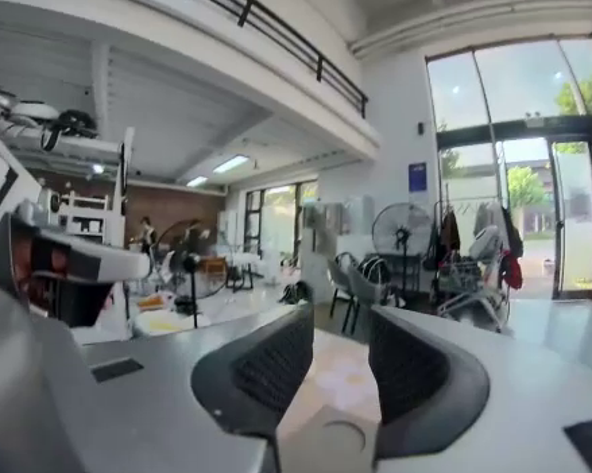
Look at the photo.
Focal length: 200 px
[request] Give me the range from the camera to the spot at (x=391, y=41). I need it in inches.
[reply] ~98.8 inches.
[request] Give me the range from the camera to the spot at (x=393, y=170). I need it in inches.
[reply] ~121.1 inches.
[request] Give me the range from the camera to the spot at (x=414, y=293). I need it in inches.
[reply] ~111.8 inches.
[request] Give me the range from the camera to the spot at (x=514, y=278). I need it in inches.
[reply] ~66.6 inches.
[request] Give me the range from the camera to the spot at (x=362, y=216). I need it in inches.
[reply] ~127.1 inches.
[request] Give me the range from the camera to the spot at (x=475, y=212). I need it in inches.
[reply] ~90.2 inches.
